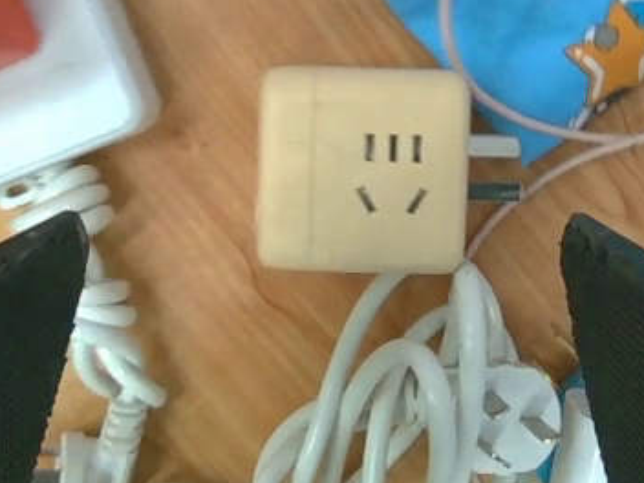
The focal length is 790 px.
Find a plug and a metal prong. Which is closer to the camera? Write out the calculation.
Plug: pixel (368, 145), depth ≈ 21.2 cm
Metal prong: pixel (487, 191), depth ≈ 25.2 cm
Comparison: 21.2 < 25.2
Closer to the camera: plug
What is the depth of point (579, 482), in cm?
23.5
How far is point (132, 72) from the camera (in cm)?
24.0
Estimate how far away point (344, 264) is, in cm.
21.7
